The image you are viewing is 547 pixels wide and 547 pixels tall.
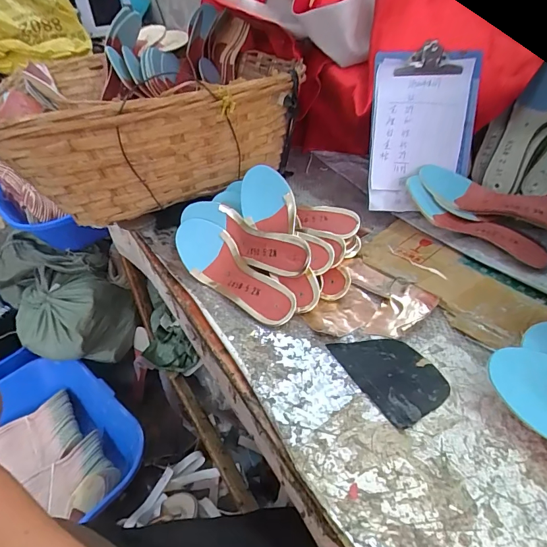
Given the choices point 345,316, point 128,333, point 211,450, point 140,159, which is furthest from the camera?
point 128,333

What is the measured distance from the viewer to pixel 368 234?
572 millimetres

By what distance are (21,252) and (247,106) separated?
103.4cm

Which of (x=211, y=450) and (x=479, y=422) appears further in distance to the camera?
(x=211, y=450)

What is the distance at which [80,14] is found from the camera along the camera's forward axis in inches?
83.75

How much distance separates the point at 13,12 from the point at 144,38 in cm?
168.4

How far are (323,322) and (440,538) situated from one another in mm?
227

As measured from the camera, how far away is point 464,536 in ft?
0.936

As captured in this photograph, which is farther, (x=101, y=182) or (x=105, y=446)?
(x=105, y=446)

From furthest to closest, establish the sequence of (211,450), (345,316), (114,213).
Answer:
(211,450)
(114,213)
(345,316)

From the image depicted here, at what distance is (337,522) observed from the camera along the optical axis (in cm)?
29.7

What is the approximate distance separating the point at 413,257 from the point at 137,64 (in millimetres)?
758

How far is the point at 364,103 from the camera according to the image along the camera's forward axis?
589 millimetres

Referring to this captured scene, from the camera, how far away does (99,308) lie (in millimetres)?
1158

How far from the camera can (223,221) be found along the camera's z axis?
1.748 ft

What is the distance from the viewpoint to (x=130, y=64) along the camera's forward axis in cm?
88.7

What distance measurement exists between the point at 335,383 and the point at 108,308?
3.124 ft

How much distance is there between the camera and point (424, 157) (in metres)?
0.568

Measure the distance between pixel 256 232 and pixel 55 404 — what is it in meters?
1.000

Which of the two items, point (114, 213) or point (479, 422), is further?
point (114, 213)

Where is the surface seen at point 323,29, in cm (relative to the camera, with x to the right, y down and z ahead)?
(7.6, -36.8, 59.3)

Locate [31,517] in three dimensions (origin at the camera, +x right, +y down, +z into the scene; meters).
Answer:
(-0.165, 0.167, 0.269)

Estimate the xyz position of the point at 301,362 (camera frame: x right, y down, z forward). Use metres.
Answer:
(0.030, 0.094, 0.416)
